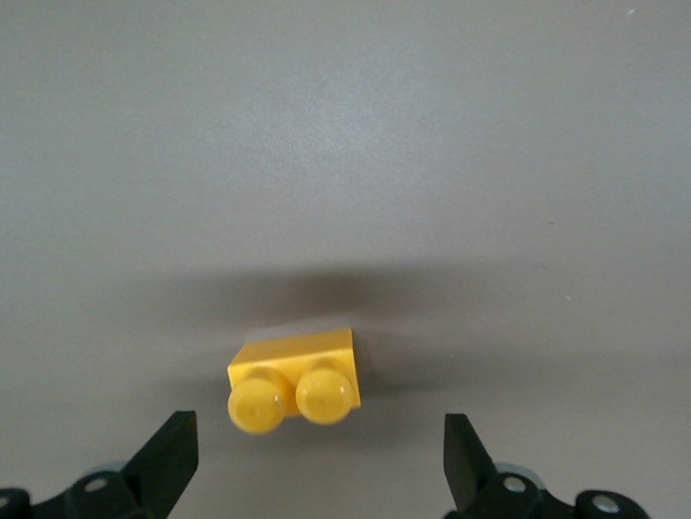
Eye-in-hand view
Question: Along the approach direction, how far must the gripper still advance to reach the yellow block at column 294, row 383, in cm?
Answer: 4.5 cm forward.

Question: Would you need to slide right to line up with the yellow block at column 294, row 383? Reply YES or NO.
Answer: NO.

